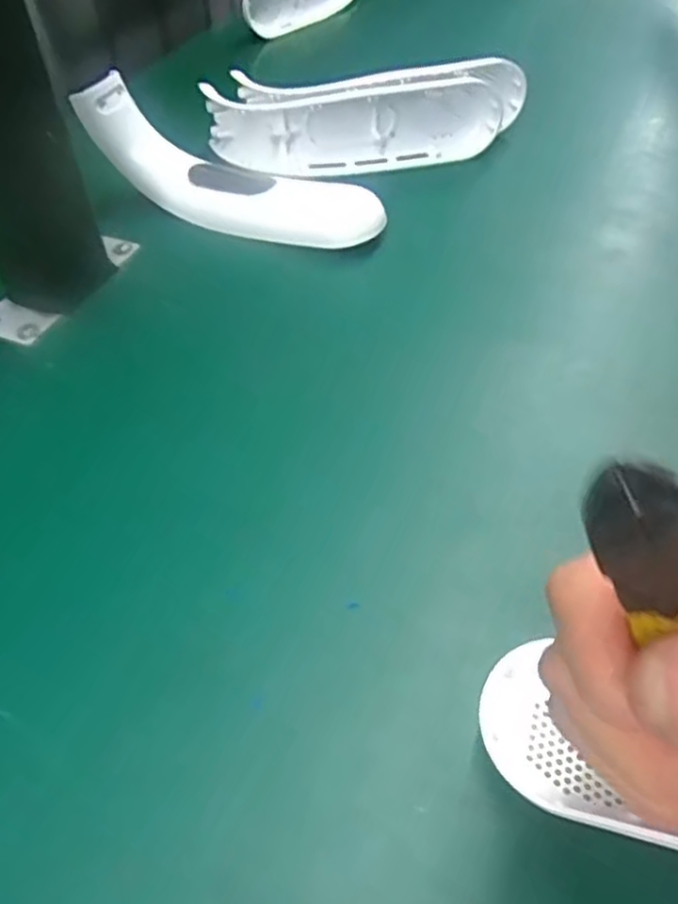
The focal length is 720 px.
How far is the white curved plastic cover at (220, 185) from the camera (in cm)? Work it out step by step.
Endpoints: (68, 97), (370, 241)
Real size ~ 20.3 cm
Size in pixels = sqrt((370 - 68)**2 + (241 - 97)**2) = 335 px
Depth = focal length * real size / size in pixels = 720 * 20.3 / 335 = 43.6 cm
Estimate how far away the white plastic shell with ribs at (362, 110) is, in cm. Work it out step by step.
Endpoints: (210, 126), (521, 112)
Real size ~ 21.1 cm
Size in pixels = sqrt((521 - 210)**2 + (126 - 112)**2) = 311 px
Depth = focal length * real size / size in pixels = 720 * 21.1 / 311 = 48.8 cm
